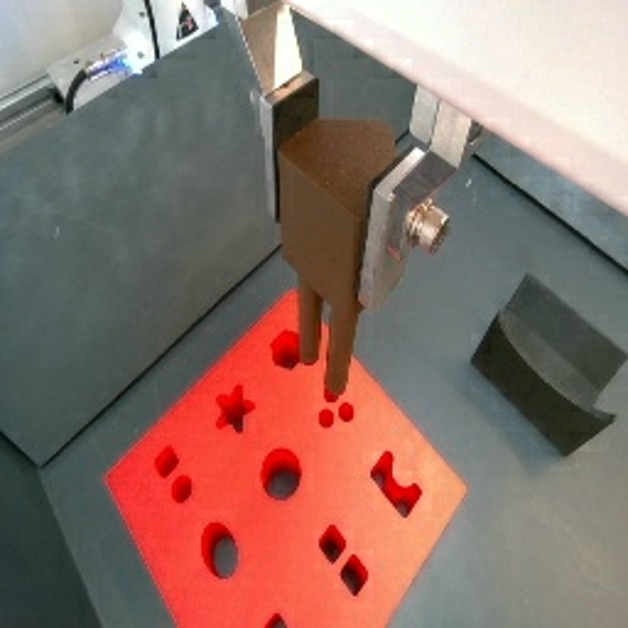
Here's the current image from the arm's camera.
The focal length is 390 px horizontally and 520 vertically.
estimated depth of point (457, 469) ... 392 millimetres.
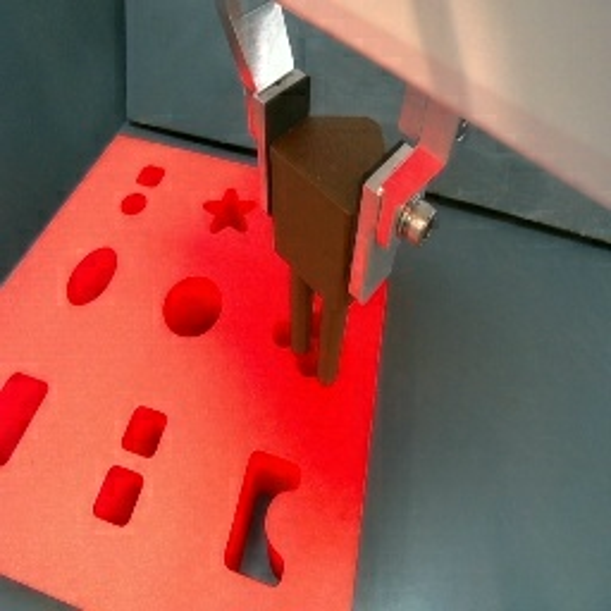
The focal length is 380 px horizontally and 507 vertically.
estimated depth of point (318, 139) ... 134 millimetres.
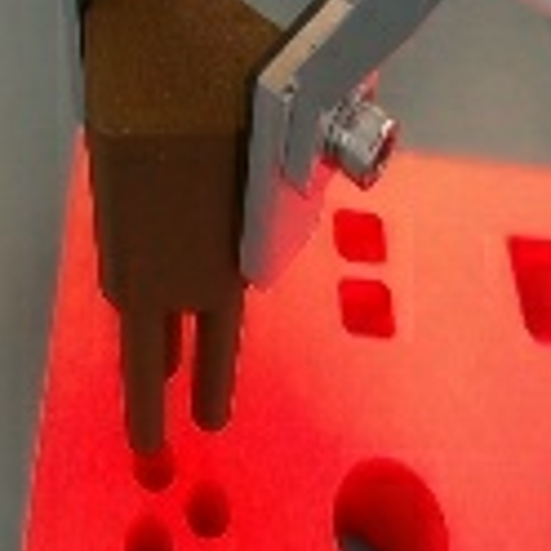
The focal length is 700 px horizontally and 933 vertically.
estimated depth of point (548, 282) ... 295 millimetres.
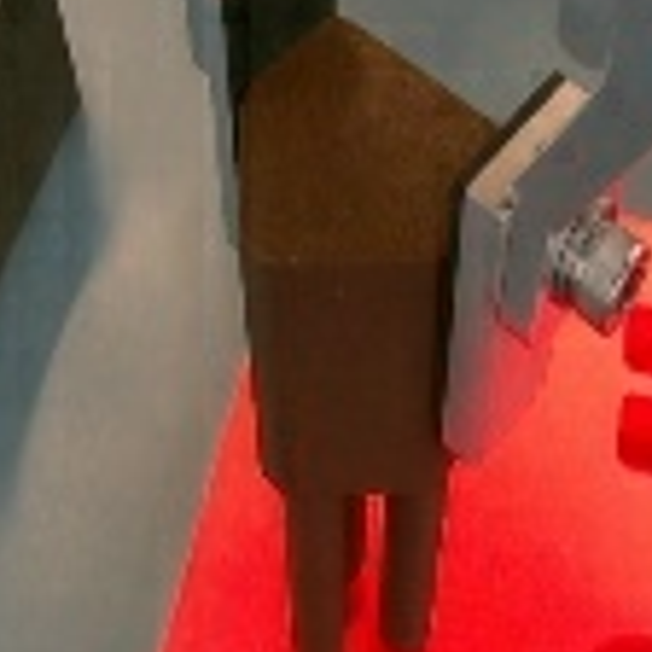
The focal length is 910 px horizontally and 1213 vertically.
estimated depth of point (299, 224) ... 126 millimetres.
